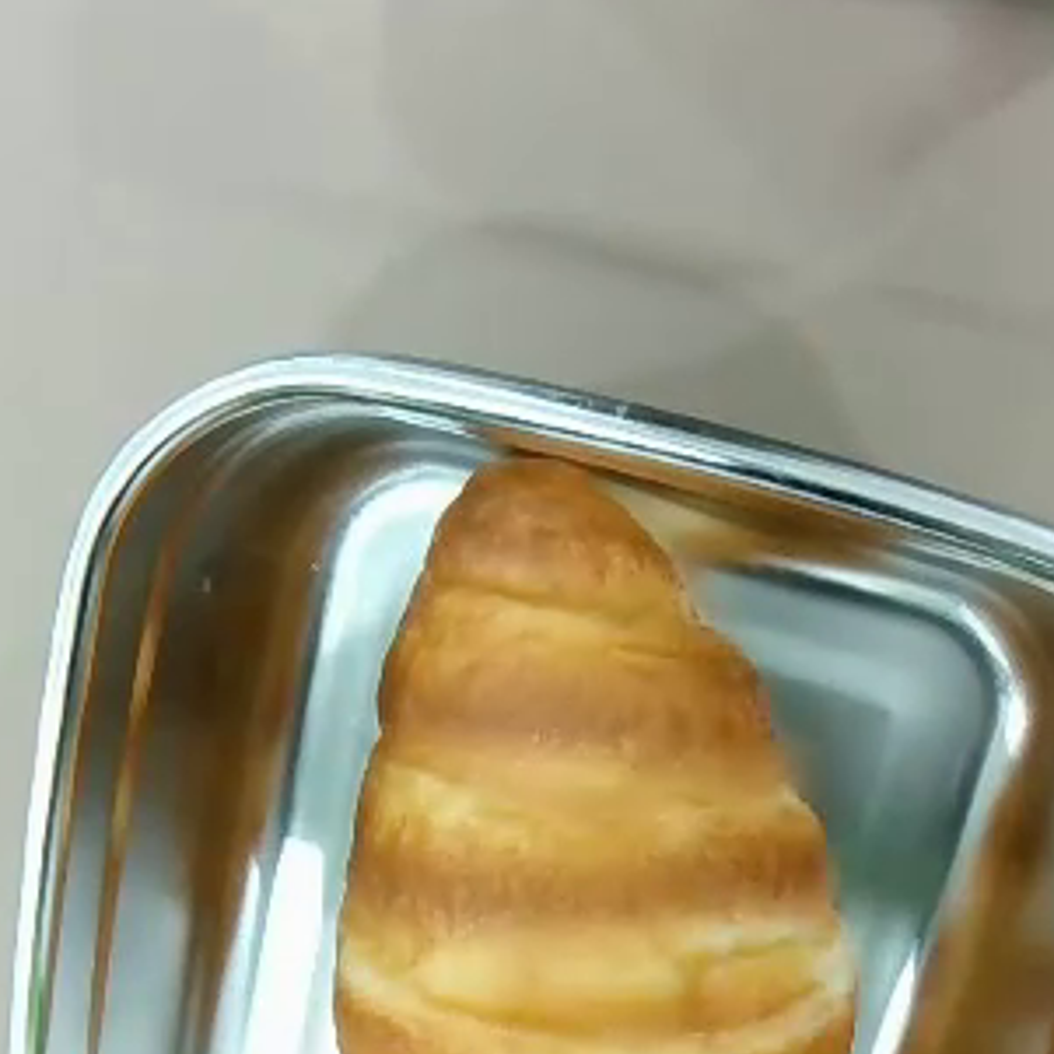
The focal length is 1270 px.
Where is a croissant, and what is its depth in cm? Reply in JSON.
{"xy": [593, 933], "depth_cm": 14.2}
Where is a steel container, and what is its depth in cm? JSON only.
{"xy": [96, 723], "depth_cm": 13.8}
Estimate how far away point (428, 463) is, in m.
0.167
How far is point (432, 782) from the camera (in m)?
0.148
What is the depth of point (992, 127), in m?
0.151
